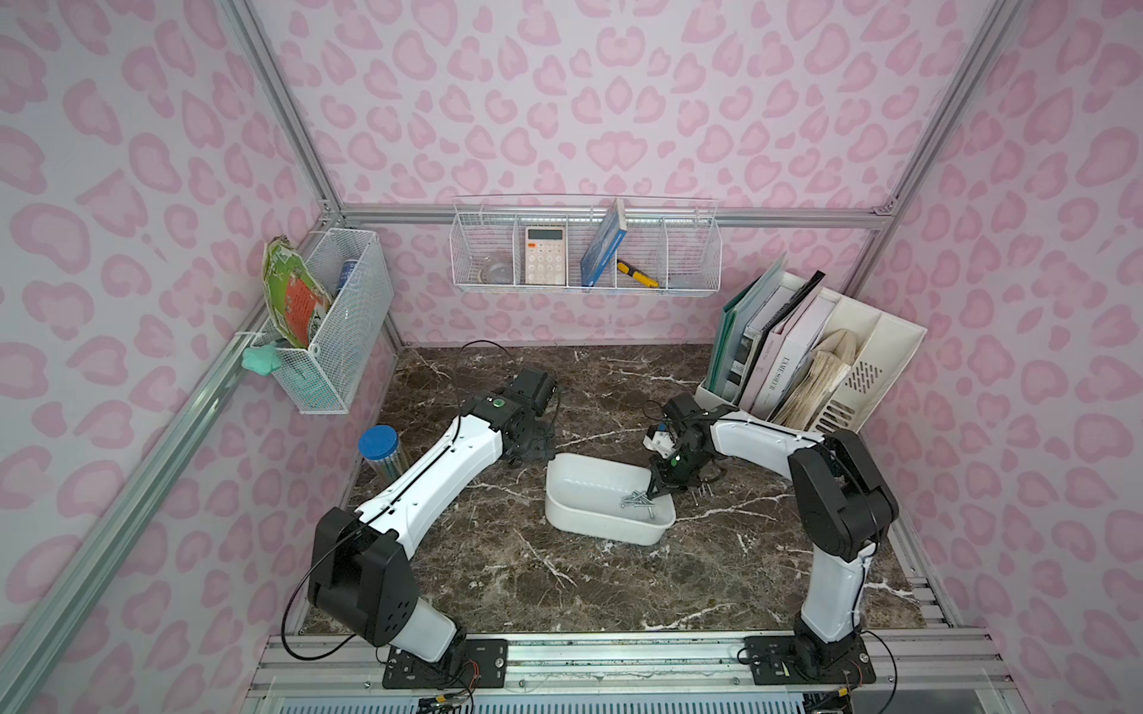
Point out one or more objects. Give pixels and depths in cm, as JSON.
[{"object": "white pink calculator", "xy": [545, 246], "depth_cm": 96.4}, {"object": "blue book", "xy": [609, 238], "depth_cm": 89.0}, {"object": "blue lid clear jar", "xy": [378, 444], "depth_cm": 79.7}, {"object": "green folder", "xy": [731, 315], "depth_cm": 84.8}, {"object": "beige paper bundle", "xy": [837, 353], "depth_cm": 99.3}, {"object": "clear tape roll", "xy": [492, 270], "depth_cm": 95.4}]
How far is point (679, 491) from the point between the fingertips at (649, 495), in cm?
8.5
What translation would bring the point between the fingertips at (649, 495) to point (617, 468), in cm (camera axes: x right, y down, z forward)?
-6.7, -5.7, -0.8
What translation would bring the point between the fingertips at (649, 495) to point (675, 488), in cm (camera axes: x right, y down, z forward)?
4.0, -3.3, -7.5
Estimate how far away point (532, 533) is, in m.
0.899
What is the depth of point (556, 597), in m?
0.823
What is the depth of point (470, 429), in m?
0.555
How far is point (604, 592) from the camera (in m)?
0.825
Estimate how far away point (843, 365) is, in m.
0.885
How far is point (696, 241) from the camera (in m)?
1.040
